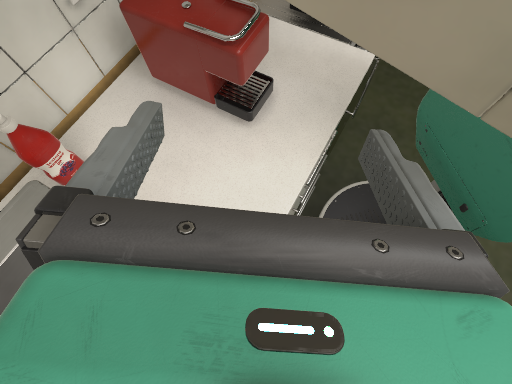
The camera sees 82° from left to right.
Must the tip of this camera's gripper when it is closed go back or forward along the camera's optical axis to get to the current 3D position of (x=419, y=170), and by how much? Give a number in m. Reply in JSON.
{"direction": "back", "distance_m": 0.030}

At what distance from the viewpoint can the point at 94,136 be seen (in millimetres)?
773

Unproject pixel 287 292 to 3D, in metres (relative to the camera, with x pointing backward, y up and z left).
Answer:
(-0.062, -0.021, -0.007)

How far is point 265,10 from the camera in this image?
1027 mm

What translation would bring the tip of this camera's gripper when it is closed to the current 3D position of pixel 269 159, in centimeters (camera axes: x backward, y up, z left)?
(-57.0, 4.8, -2.8)

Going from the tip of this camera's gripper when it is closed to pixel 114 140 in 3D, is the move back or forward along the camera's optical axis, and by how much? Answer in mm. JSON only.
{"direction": "back", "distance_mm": 43}

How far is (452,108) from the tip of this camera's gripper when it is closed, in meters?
0.538

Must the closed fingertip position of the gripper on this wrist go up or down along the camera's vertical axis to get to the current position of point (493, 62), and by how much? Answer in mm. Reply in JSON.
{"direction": "up", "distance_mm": 26}

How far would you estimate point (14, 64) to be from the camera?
24.23 inches

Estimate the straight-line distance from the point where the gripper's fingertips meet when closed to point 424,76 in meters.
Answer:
0.093

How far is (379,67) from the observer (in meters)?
2.014

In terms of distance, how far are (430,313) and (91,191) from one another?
98mm

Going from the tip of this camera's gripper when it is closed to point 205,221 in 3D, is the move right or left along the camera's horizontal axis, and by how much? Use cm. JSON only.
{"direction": "left", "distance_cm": 1.9}

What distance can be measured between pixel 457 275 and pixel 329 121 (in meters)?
0.740

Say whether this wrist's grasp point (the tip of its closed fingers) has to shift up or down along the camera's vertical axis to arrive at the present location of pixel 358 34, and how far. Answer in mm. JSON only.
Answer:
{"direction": "up", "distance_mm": 61}

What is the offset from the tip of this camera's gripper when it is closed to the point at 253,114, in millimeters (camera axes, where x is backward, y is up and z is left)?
(-585, 165, 12)

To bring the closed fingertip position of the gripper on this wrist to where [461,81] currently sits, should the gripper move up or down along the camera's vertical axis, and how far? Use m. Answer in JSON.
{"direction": "up", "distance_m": 0.024}

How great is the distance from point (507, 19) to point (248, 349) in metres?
0.159

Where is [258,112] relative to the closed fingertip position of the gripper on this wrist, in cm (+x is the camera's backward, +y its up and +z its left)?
(-62.6, 18.1, -0.1)

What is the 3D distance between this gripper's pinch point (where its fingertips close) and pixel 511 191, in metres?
0.511
